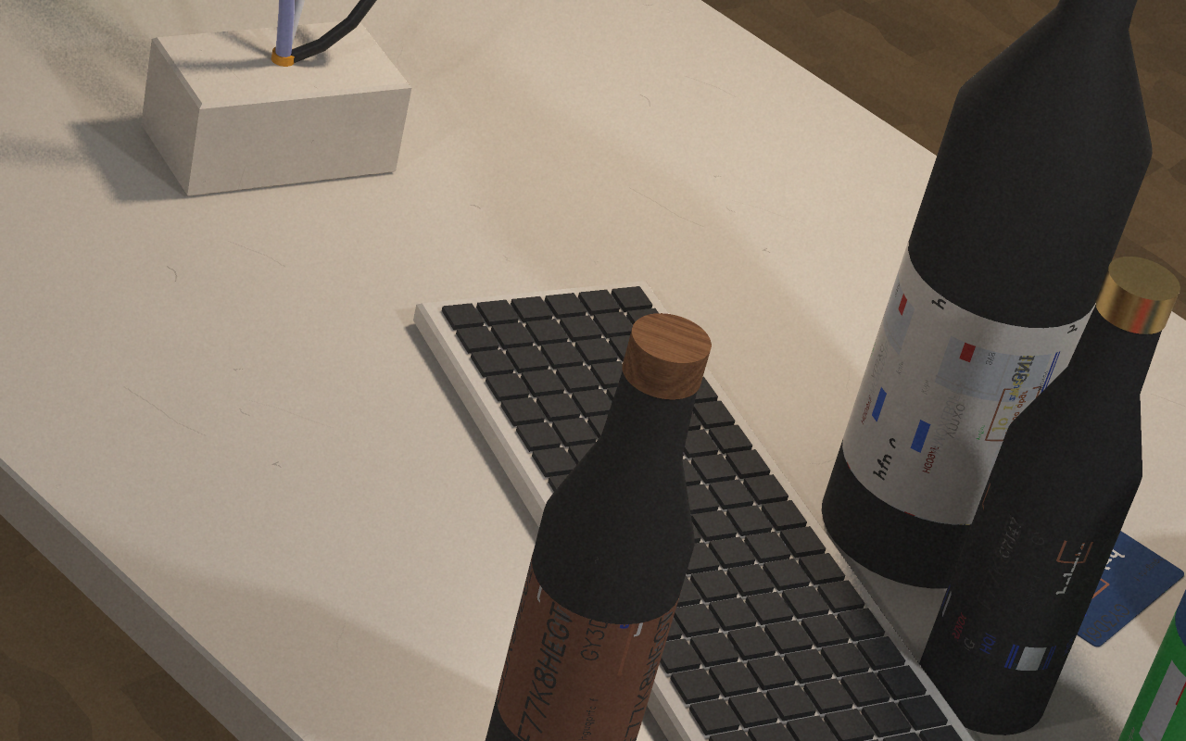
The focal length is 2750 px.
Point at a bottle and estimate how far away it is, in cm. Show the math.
Location: (1051, 515)
Edge pixels: (993, 468), (1124, 520)
Apparent span = √((1124 − 993)² + (520 − 468)²) = 141 px
True span ≈ 5.9 cm
Distance from the camera = focal length × true span ÷ apparent span = 2750 × 5.9 ÷ 141 = 115.1 cm
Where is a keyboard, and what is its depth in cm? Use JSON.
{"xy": [757, 542], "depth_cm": 126.8}
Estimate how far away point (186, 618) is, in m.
1.175
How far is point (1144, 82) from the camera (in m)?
3.480
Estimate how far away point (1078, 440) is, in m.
1.133
